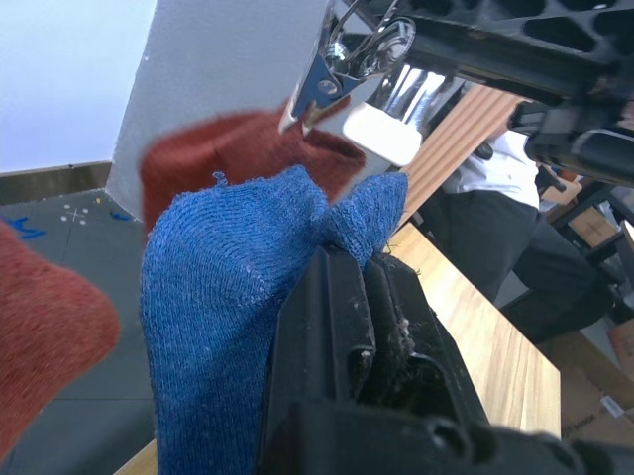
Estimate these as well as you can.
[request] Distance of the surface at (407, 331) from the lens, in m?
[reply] 0.07 meters
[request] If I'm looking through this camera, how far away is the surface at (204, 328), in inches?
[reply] 4 inches
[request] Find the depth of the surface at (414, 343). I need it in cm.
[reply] 6 centimeters
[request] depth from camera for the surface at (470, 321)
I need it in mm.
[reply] 462 millimeters
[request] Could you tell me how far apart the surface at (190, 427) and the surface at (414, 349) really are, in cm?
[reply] 5 centimeters
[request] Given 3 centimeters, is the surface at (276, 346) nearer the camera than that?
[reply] No
